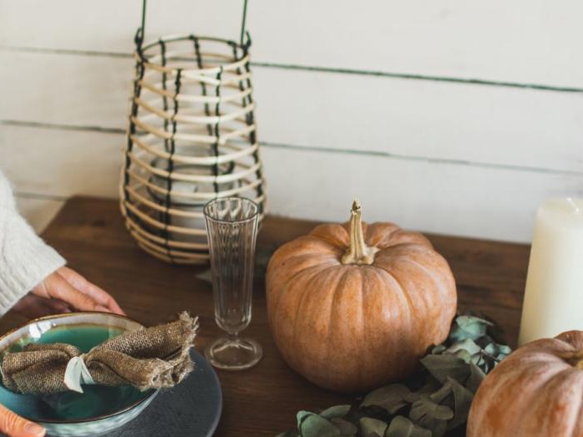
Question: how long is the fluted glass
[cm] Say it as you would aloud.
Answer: eighteen centimetres

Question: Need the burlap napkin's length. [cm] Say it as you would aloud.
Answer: nineteen centimetres

